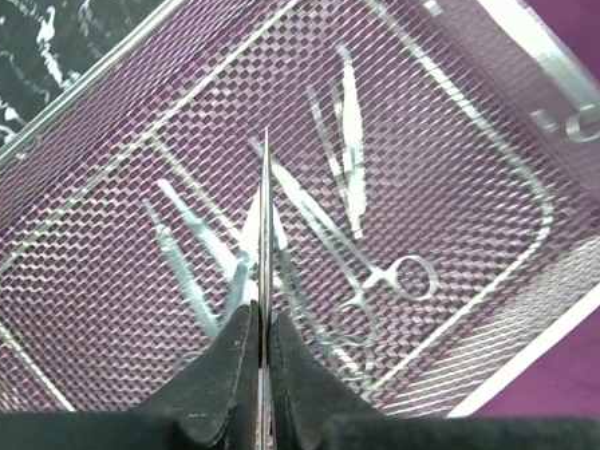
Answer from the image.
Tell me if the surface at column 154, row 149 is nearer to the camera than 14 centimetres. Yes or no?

No

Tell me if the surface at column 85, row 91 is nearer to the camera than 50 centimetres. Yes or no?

Yes

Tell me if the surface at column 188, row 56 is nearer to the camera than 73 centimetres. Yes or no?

Yes

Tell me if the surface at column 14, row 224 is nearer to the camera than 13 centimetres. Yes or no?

No

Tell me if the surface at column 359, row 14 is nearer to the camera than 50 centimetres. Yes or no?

Yes

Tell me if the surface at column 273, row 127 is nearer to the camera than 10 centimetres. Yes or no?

No

